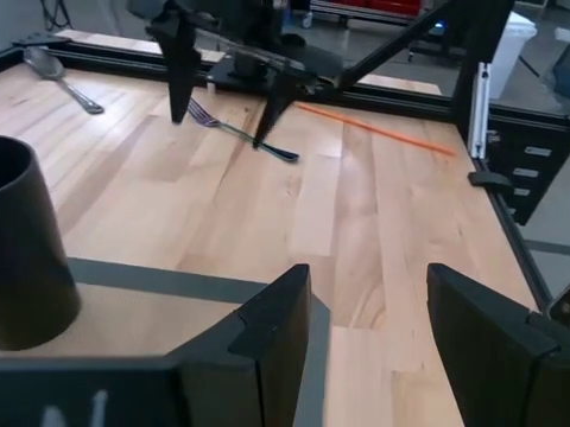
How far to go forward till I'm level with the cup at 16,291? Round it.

11 cm

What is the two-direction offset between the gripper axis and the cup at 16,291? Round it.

left 21 cm, down 7 cm

